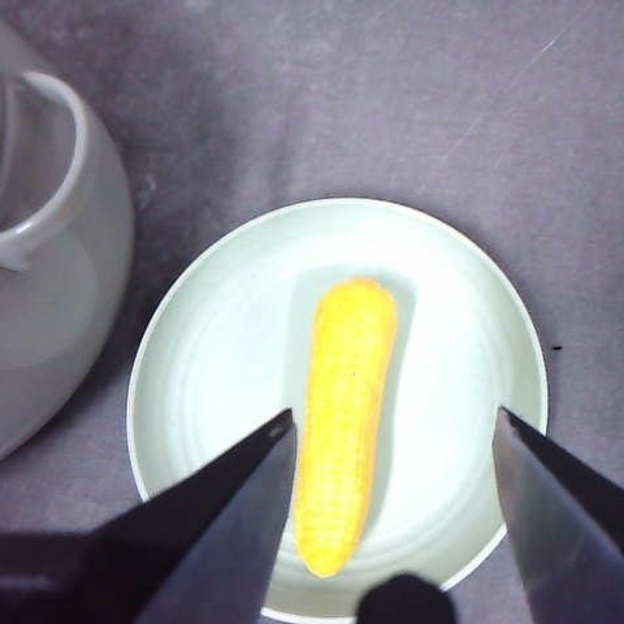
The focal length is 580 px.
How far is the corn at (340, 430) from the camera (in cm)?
25.8
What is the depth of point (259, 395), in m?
0.300
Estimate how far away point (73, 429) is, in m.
0.307
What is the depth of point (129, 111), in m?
0.356
